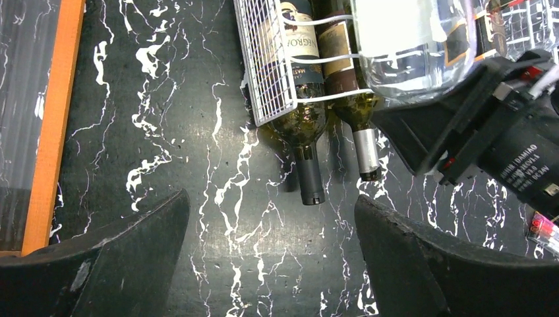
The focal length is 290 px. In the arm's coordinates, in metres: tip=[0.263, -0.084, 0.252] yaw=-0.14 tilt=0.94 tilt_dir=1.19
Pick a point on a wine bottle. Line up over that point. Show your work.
Wine bottle: at (352, 107)
Where the gripper would land: (215, 179)
Offset right in the picture ≈ 0.166 m
Offset up in the picture ≈ 0.094 m
Picture right, in the arm's axes = (cos(yaw), sin(yaw)) = (cos(-0.14), sin(-0.14)) = (0.990, -0.140)
Picture up, in the arm's axes = (-sin(yaw), cos(yaw)) = (0.140, 0.990)
Move = offset right · picture right + offset up · picture up = 0.166 · (0.990, -0.140) + 0.094 · (0.140, 0.990) = (0.178, 0.070) m
New position = tip + move = (0.263, -0.084) + (0.178, 0.070) = (0.441, -0.014) m
Distance to move = √(0.178² + 0.070²) = 0.191 m
Lined up before the move (within 0.02 m)? 0.191 ≥ 0.02, so no
